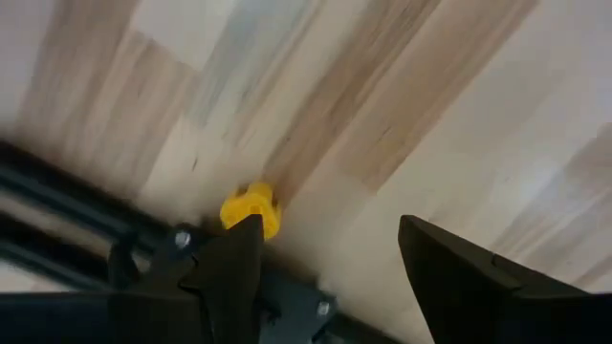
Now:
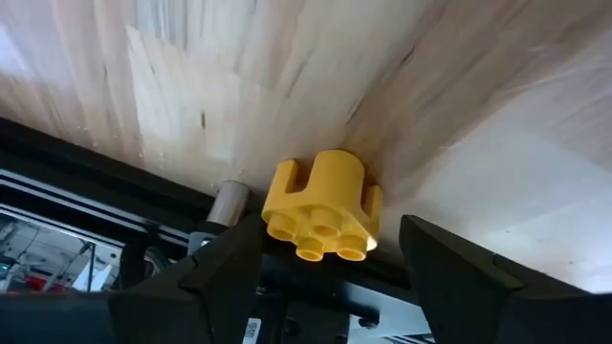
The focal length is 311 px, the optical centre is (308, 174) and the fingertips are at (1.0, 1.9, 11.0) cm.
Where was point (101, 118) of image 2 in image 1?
[128, 166]
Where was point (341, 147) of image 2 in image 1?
[261, 181]
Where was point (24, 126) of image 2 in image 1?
[59, 168]
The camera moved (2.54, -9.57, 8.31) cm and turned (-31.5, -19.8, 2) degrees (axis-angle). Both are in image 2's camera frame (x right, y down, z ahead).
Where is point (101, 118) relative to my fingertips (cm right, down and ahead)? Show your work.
Match in image 1: (128, 166)
Lens distortion: small
With the camera's turn undone = (128, 166) rotated by (31.5, 19.8, -2) degrees = (233, -9)
Disparity in x = 233 - 101 = 132 px
Pixels from centre = 233 - 308 = -75 px
Depth = (focal length × move right - pixels from centre × move ahead) / disparity = (311 × 2.54 - (-75) × 8.31) / 132 = (789.94 - (-623.25)) / 132 = 1413.19 / 132 = 10.7 cm
Right of the camera = (x - centre x) × depth / focal length = (101 - 308) × 10.7 / 311 = -7.1 cm
Down from the camera = (y - centre y) × depth / focal length = (118 - 174) × 10.7 / 311 = -1.9 cm
Offset = (right, down, depth) - fingertips = (-7.1, -1.9, 10.7) - (1.0, 1.9, 11.0) = (-8.1, -3.8, -0.3) cm
If I closed now, would that point be between the fingertips? no
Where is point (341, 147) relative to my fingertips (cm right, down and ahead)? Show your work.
Match in image 1: (261, 181)
Lens distortion: small
With the camera's turn undone = (261, 181) rotated by (31.5, 19.8, -2) degrees = (371, -10)
Disparity in y = -10 - 147 = -157 px
Pixels from centre = -10 - 174 = -184 px
Depth = (focal length × move down - pixels from centre × move ahead) / disparity = (311 × (-9.57) - (-184) × 8.31) / (-157) = (-2976.27 - (-1529.04)) / (-157) = -1447.23 / (-157) = 9.2 cm
Right of the camera = (x - centre x) × depth / focal length = (341 - 308) × 9.2 / 311 = 1.0 cm
Down from the camera = (y - centre y) × depth / focal length = (147 - 174) × 9.2 / 311 = -0.8 cm
Offset = (right, down, depth) - fingertips = (1.0, -0.8, 9.2) - (1.0, 1.9, 11.0) = (0.0, -2.7, -1.8) cm
If I closed now, would that point be between the fingertips? no
